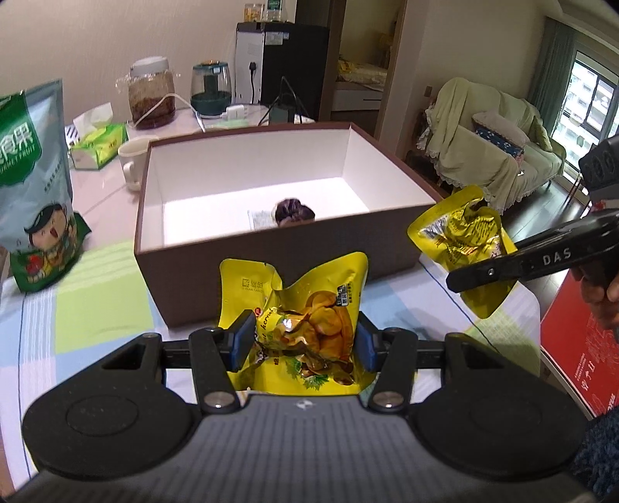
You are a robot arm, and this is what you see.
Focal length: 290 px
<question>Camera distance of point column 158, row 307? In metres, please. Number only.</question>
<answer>0.258</answer>
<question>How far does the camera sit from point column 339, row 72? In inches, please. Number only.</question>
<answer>113.1</answer>
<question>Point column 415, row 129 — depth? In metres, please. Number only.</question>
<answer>2.022</answer>
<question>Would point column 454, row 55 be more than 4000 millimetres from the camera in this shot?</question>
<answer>No</answer>
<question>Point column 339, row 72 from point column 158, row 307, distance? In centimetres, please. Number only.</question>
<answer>337.9</answer>
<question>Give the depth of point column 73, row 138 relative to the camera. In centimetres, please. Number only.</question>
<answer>54.7</answer>
